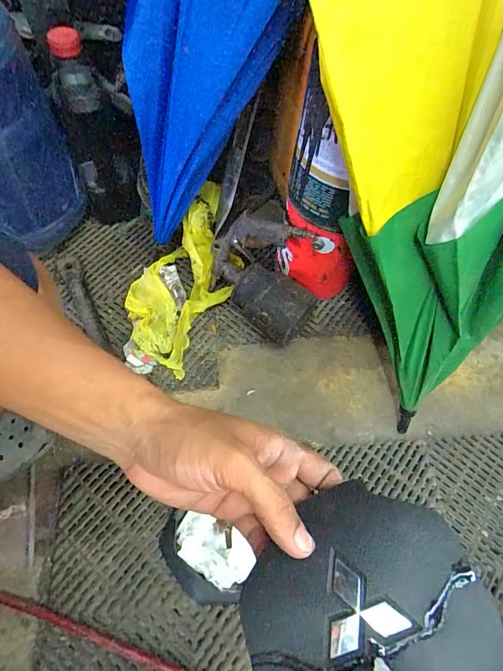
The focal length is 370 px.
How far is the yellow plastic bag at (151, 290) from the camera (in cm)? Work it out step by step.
Opposite edges: (220, 189), (132, 345)
Physical span ~ 34.9 cm
Span in pixels = sqrt((220 - 132)**2 + (345 - 189)**2) = 179 px
Distance from the camera = focal length * physical span / span in pixels = 370 * 34.9 / 179 = 72.1 cm
